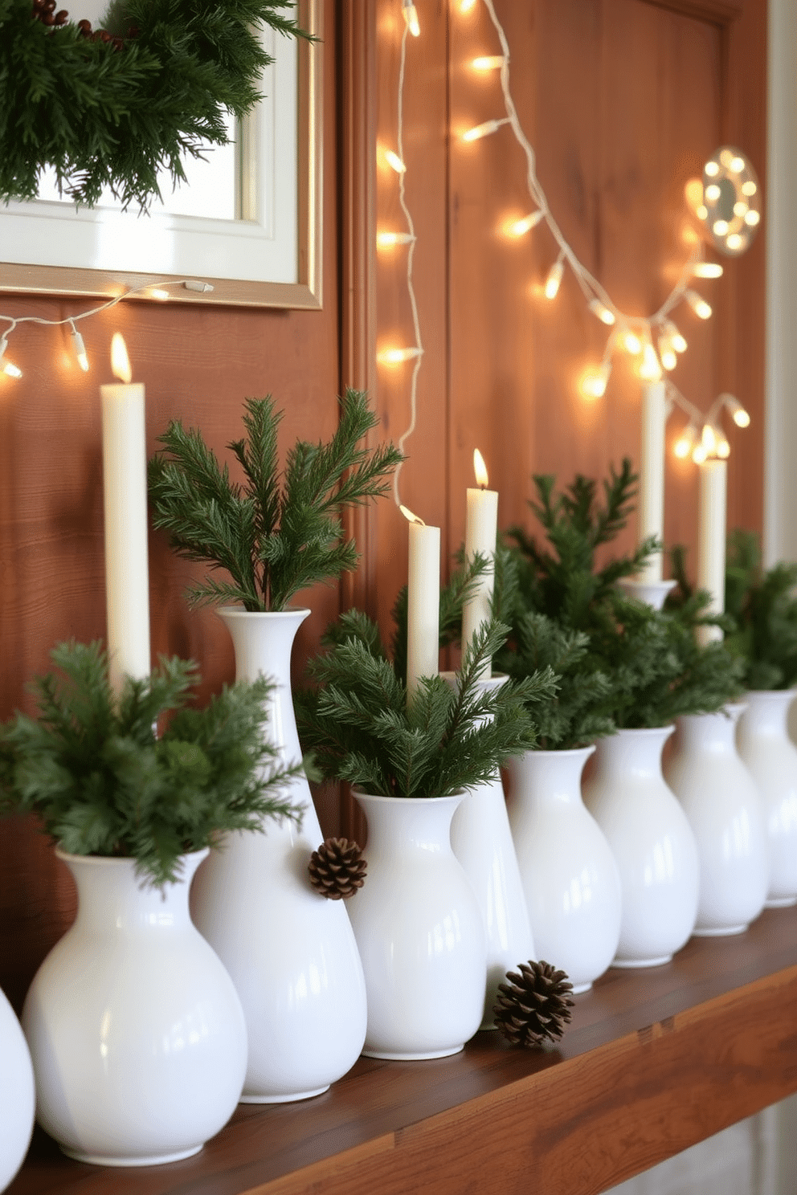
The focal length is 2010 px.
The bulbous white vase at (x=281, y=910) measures 0.09 m across.
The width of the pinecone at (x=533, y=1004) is 0.05 m.
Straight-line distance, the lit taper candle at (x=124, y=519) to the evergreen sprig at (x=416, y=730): 0.23 m.
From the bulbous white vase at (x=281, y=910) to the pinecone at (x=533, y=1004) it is 0.18 m.
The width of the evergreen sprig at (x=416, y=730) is 0.15 m.
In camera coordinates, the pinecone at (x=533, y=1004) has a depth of 1.27 m.
